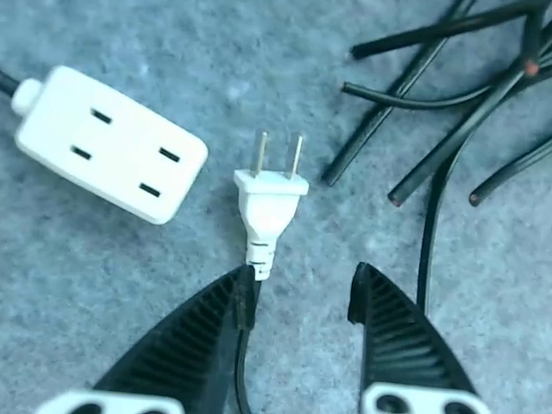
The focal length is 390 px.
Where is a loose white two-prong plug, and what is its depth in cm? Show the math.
Pixel: (270, 202)
Endpoints: (239, 209), (298, 201)
Size in pixels = √((298 - 239)² + (209 - 201)²) = 60 px
Actual size ≈ 2.0 cm
Distance from the camera = focal length × actual size / size in pixels = 390 × 2.0 / 60 = 13.0 cm
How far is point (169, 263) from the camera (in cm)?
14.0
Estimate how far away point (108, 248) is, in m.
0.14
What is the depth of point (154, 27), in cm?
12.7
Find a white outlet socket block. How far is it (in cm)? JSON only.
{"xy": [109, 142], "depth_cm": 11.4}
